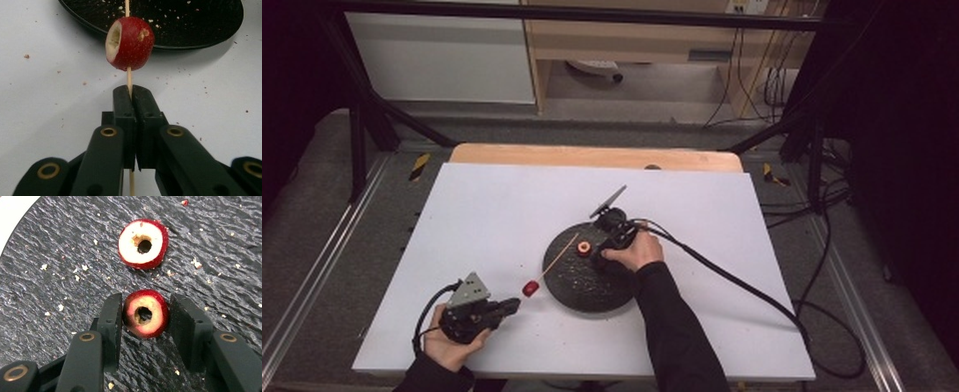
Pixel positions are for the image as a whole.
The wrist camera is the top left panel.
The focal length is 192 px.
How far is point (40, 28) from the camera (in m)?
0.185
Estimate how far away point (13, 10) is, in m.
0.195
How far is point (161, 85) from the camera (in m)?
0.161
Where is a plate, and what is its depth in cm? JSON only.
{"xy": [195, 20], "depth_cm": 20.0}
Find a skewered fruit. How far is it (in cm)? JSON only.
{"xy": [130, 42], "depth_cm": 8.6}
